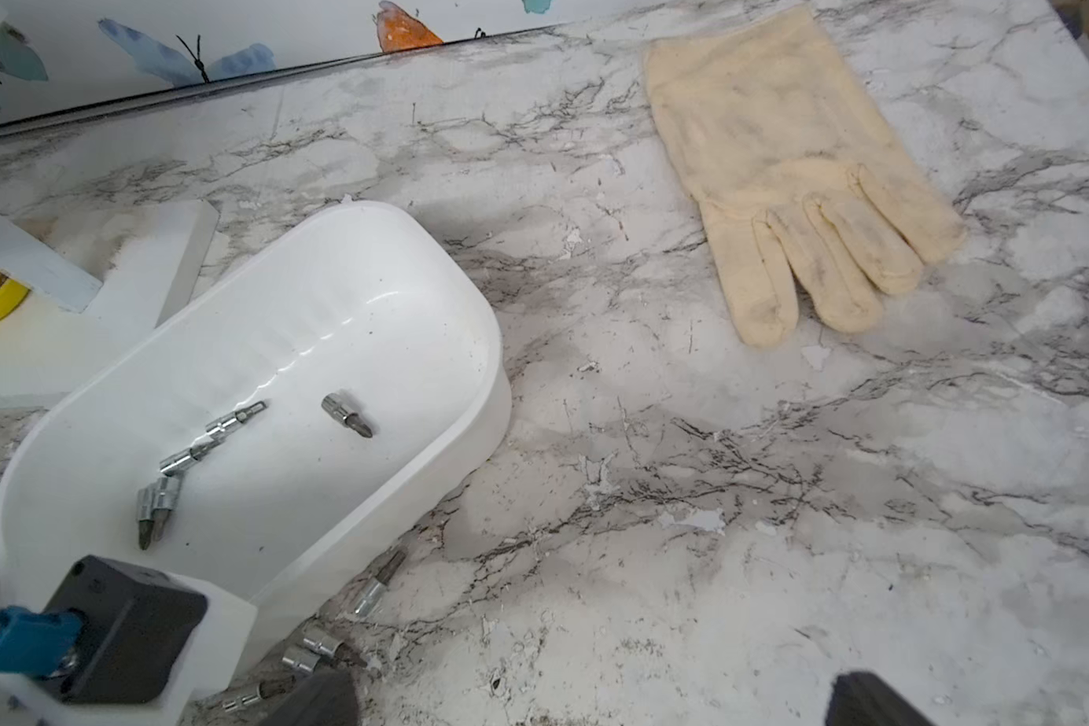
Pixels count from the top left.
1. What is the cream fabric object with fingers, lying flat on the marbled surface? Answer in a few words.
A work glove
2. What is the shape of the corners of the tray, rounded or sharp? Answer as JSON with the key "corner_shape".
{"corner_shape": "rounded"}
3. how far away is the cream glove located at (x=784, y=167) from the camera in this shot
Report lengths in millimeters. Number only.
326
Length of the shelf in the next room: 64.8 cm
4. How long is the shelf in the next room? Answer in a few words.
64.8 cm
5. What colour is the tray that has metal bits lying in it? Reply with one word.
White
6. Determine whether the cream glove located at (x=784, y=167) is narrower than 240 mm. Return a boolean.
True
